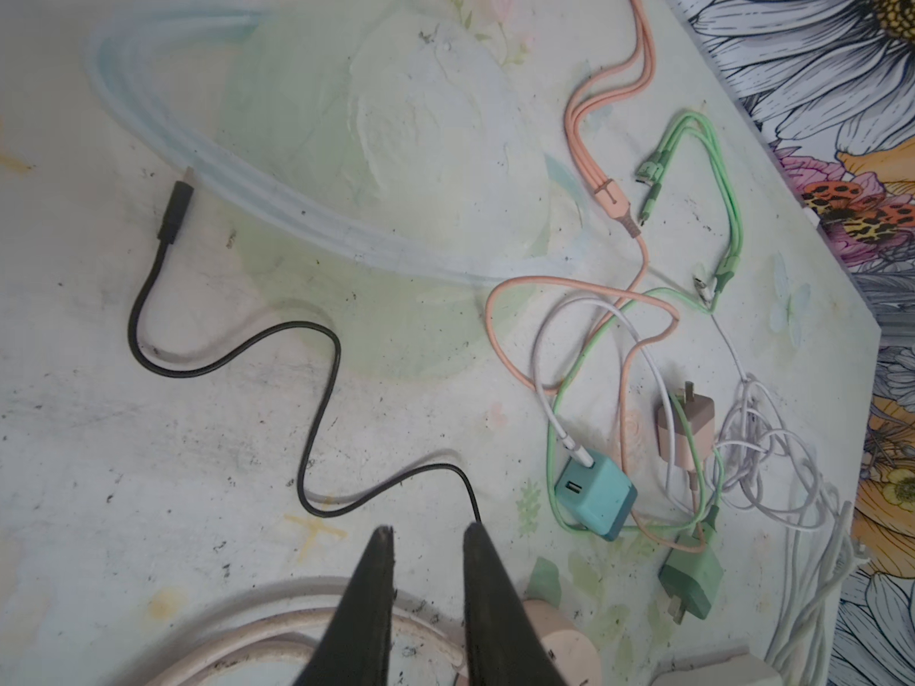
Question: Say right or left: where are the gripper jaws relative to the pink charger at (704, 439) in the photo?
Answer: Left

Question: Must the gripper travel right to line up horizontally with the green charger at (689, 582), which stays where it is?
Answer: Yes

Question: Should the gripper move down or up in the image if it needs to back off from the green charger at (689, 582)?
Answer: Up

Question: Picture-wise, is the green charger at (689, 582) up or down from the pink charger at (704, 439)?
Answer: Down

